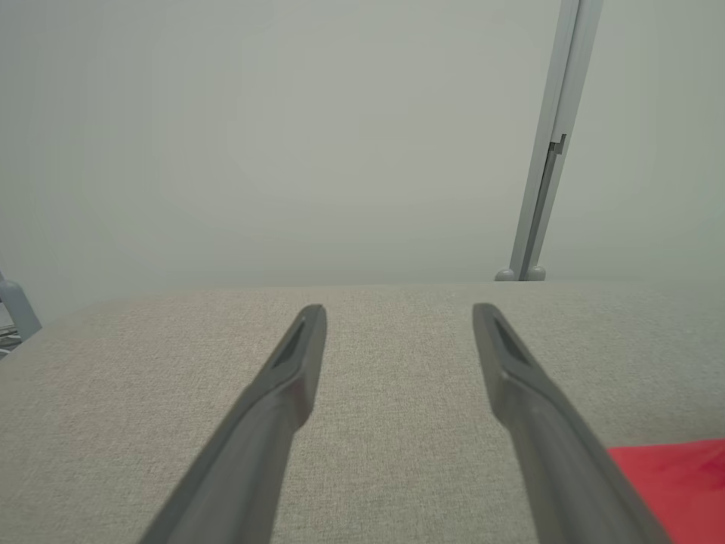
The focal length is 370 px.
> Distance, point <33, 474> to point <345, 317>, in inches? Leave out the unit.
9.4
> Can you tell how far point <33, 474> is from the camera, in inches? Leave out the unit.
9.0
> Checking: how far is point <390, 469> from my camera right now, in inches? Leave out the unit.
8.3
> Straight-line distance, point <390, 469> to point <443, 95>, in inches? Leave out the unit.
22.3
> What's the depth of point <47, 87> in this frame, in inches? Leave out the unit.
23.0
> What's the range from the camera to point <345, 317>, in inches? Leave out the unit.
14.2
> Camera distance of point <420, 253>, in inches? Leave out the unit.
28.0
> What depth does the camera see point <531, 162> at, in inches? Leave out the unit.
25.2
